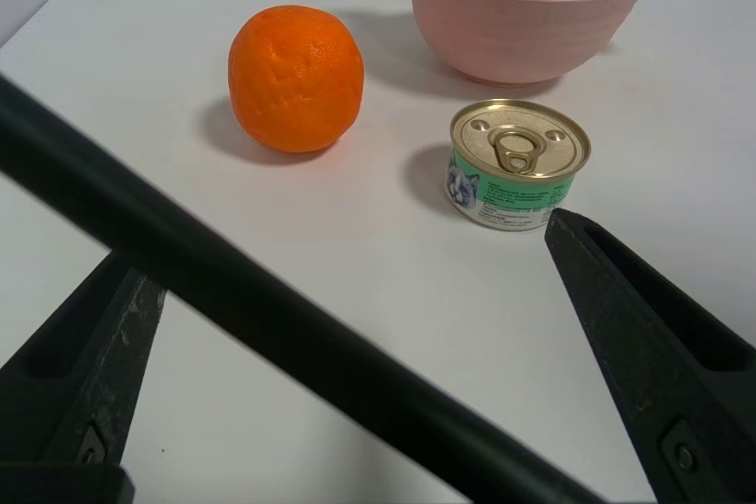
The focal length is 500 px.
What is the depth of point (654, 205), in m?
0.26
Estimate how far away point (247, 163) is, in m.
0.29
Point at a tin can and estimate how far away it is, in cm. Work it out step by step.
Pixel: (521, 152)
Opposite edges: (450, 159), (578, 171)
Apparent size = √((578 - 450)² + (171 - 159)²) = 129 px
Actual size ≈ 5.7 cm
Depth = focal length · actual size / apparent size = 500 · 5.7 / 129 = 22.1 cm
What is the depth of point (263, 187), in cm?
27.3
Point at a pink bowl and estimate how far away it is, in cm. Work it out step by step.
Pixel: (514, 19)
Opposite edges: (418, 26), (623, 21)
Apparent size = √((623 - 418)² + (26 - 21)²) = 205 px
Actual size ≈ 11.7 cm
Depth = focal length · actual size / apparent size = 500 · 11.7 / 205 = 28.5 cm
